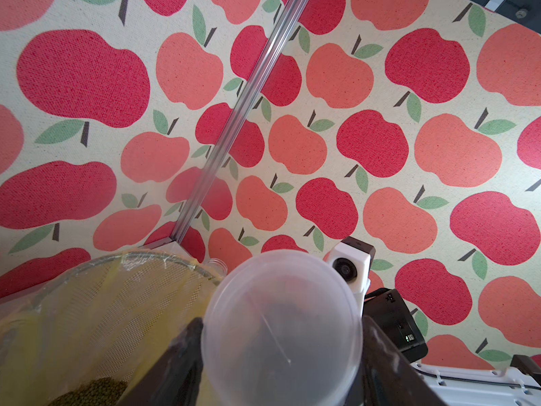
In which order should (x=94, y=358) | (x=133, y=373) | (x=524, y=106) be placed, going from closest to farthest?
(x=94, y=358), (x=133, y=373), (x=524, y=106)

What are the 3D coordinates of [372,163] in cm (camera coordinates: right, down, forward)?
(27.4, -10.0, 59.6)

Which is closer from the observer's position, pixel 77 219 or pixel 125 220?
pixel 77 219

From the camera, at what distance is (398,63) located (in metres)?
0.55

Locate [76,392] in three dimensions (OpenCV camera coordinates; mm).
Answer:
(-288, 265, 359)

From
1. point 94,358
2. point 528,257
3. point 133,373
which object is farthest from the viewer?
point 528,257

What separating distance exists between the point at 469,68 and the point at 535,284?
49.5 cm

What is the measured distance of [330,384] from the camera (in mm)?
84

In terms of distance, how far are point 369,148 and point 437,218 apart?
23.6 centimetres

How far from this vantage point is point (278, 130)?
0.68 metres

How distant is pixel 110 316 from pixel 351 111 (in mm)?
640

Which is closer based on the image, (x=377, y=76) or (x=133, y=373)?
(x=133, y=373)

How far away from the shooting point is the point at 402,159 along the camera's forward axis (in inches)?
22.37

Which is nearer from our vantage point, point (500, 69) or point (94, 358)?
point (94, 358)

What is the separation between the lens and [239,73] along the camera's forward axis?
634mm

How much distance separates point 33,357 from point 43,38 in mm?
348

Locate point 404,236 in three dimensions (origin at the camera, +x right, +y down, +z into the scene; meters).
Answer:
(0.356, 0.082, 0.588)

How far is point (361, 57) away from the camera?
1.902 feet

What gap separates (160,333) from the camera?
0.36m

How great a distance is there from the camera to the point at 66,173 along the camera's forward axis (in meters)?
0.42

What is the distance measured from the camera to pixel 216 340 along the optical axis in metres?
0.09

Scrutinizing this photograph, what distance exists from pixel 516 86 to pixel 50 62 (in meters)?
0.86

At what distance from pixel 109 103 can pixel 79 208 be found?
0.702 feet
